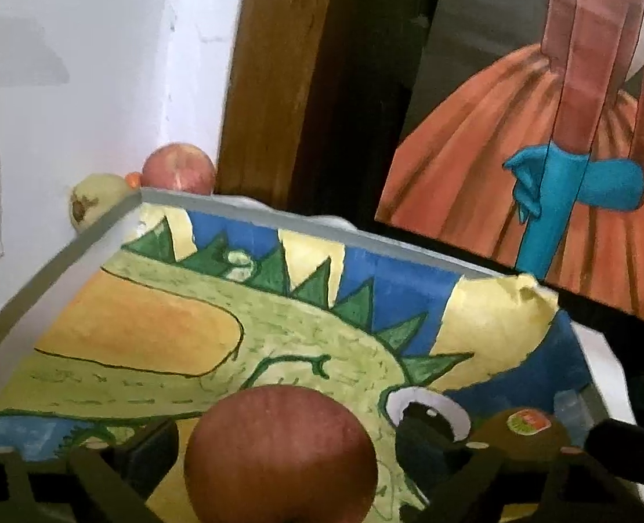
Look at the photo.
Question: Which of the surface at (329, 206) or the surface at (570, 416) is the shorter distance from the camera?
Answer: It looks like the surface at (570, 416) is nearer.

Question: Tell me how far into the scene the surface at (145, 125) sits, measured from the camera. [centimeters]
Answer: The surface at (145, 125) sits about 37.7 centimetres away.

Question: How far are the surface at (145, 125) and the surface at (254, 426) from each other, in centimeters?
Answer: Straight line: 34.5 centimetres.

